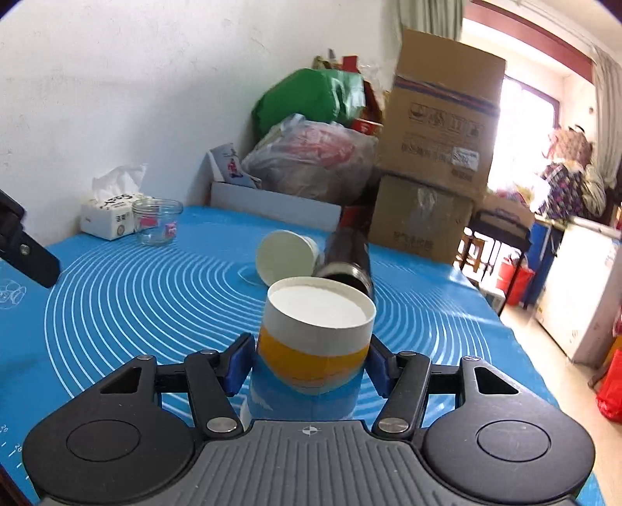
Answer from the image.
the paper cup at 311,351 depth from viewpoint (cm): 9.9
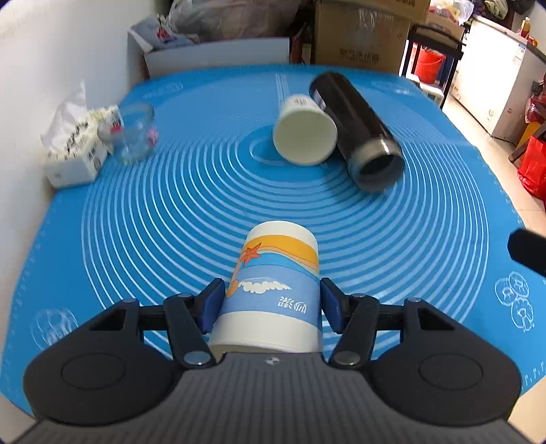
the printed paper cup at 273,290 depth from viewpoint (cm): 11.2
